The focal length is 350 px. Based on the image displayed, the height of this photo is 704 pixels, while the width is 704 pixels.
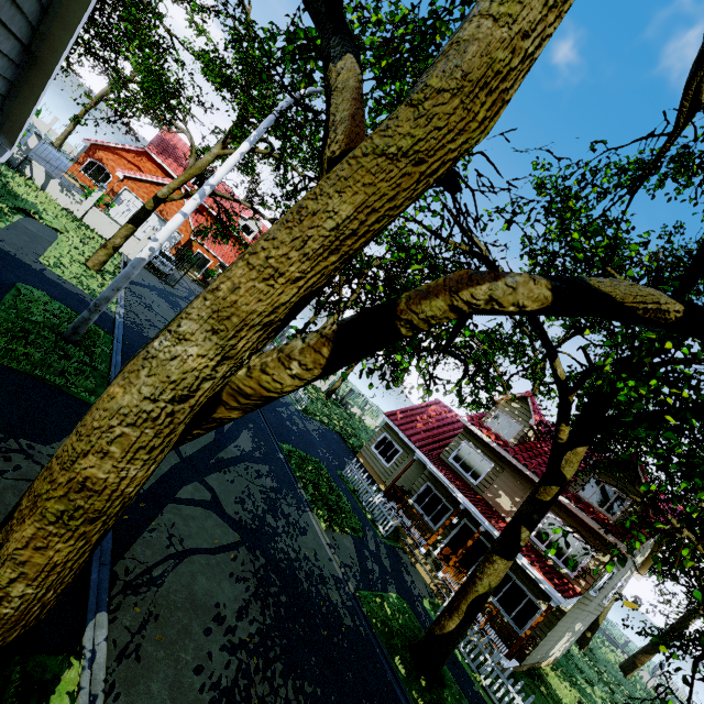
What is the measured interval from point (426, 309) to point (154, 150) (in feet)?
126

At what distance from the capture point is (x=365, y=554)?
40.4ft

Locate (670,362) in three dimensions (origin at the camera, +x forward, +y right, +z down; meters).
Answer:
(7.07, 6.40, 0.21)

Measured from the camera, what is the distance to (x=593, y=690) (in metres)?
19.7

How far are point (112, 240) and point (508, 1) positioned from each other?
17586mm

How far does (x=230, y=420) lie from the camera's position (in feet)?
7.54

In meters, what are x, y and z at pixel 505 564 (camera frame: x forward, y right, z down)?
(9.50, 4.14, 5.74)

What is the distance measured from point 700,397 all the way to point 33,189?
25.8 m

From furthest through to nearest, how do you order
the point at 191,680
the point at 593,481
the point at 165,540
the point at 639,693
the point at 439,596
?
the point at 639,693 > the point at 593,481 > the point at 439,596 > the point at 165,540 > the point at 191,680

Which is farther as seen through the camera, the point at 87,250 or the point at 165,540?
the point at 87,250

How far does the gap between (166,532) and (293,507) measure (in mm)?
5188

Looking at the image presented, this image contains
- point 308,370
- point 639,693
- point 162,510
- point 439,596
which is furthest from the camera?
point 639,693

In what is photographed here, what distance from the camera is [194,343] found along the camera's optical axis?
1.93 metres

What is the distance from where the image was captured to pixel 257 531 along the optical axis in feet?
29.3

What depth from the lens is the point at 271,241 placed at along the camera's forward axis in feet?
6.29

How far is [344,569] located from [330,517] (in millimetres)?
2316

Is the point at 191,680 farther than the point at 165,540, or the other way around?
the point at 165,540

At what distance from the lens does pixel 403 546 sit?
15.5 m

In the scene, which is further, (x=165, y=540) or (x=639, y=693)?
(x=639, y=693)

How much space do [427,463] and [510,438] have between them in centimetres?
443

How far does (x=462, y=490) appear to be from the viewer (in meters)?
16.1

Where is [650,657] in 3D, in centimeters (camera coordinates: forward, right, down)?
(2966, 2516, 2572)

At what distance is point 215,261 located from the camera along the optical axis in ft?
118
